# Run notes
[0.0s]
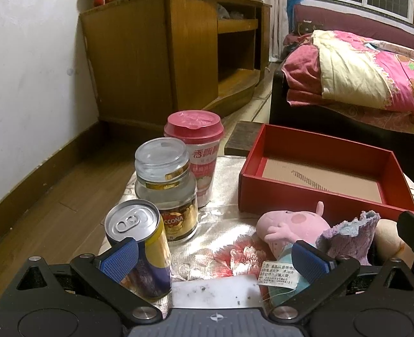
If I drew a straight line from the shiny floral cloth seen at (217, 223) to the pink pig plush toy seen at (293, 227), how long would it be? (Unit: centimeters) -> 12.7 cm
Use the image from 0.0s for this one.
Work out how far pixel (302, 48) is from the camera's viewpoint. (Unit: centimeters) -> 63.7 cm
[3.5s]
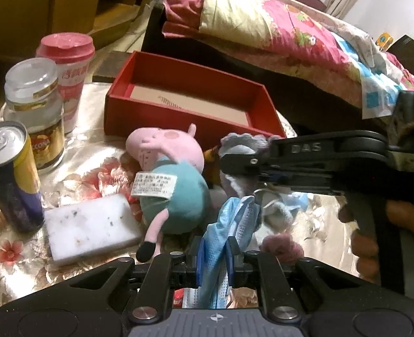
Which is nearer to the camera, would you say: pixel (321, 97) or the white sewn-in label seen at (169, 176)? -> the white sewn-in label seen at (169, 176)
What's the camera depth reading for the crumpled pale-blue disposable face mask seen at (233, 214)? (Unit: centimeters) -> 14.8 cm
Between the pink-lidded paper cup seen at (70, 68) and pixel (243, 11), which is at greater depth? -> pixel (243, 11)
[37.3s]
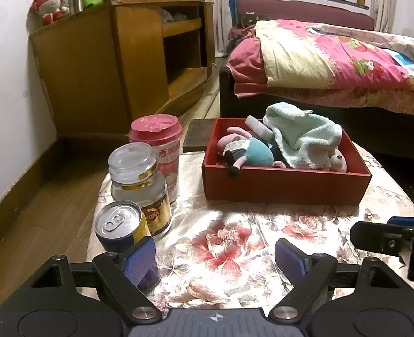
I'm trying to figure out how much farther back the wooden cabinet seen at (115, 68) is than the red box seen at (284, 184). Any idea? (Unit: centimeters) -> 36.3 cm
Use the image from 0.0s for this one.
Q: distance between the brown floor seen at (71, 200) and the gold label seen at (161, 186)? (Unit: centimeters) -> 70.8 cm
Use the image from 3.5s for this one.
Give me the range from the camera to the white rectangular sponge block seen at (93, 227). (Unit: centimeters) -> 22.0 cm
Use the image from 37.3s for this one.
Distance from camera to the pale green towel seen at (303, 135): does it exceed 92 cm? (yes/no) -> no
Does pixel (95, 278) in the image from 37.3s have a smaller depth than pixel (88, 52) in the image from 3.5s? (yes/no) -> yes
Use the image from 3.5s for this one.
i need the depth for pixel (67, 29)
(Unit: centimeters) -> 65.7 cm
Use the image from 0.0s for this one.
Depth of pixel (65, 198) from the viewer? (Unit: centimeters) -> 79.6 cm
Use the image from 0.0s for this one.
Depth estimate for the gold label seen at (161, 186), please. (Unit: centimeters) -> 25.7 cm
